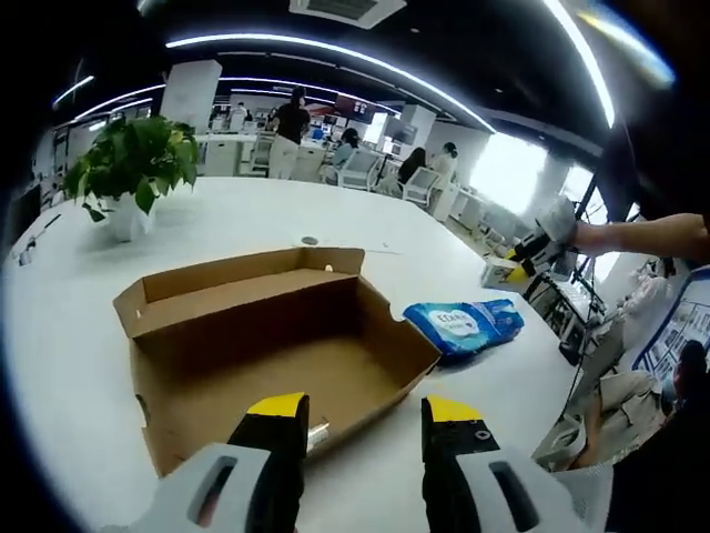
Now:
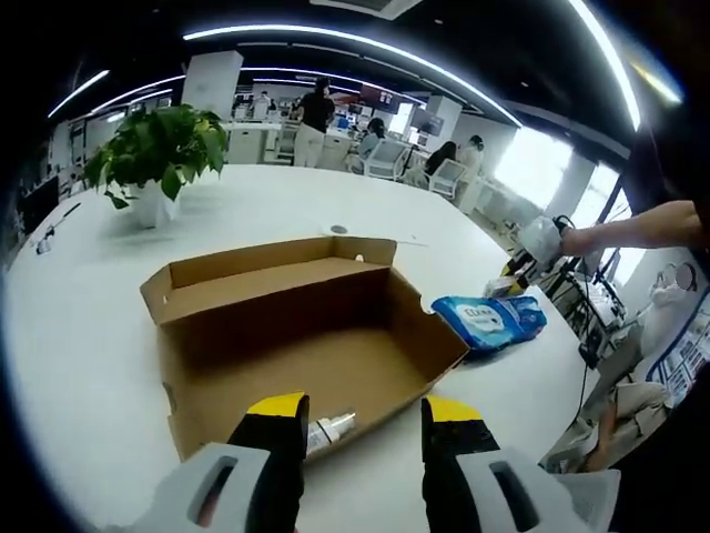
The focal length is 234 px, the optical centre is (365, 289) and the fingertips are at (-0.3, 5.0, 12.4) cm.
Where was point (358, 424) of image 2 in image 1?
[332, 434]
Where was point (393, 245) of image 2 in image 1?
[361, 255]
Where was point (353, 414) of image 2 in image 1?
[326, 425]
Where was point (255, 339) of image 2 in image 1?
[228, 351]
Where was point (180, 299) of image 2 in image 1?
[153, 312]
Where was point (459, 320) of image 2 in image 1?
[432, 326]
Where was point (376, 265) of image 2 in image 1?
[345, 275]
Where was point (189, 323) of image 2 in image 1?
[161, 336]
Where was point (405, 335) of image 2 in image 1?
[376, 343]
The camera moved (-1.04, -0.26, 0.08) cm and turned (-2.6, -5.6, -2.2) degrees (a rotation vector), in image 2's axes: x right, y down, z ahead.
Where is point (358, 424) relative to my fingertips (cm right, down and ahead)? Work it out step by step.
Same point in image 1: (332, 434)
Lens distortion: too large to triangulate
Estimated depth ≈ 22.3 cm
Right of the camera ≈ -0.7 cm
Down from the camera ≈ 14.6 cm
Offset = (right, down, depth) - fingertips = (-0.7, 14.6, 22.3) - (-0.3, 5.0, 12.4) = (-0.4, 9.6, 9.9) cm
Is that point where the fingertips would close? no
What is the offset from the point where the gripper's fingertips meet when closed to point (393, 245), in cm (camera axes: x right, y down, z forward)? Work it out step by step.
Same point in image 1: (361, 255)
Lens distortion: small
With the camera's turn undone = (361, 255) rotated by (2.6, 5.6, 2.2) degrees = (385, 244)
Shift in x = 385 - 393 = -8 px, too small to triangulate
Estimated depth ≈ 31.7 cm
Right of the camera = (x - centre x) * depth / focal length = (393 - 365) * 31.7 / 234 = 3.8 cm
Down from the camera = (y - centre y) * depth / focal length = (245 - 289) * 31.7 / 234 = -6.0 cm
Offset = (right, down, depth) - fingertips = (3.8, -6.0, 31.7) - (-0.3, 5.0, 12.4) = (4.1, -11.0, 19.3) cm
Is that point where the fingertips would close? no
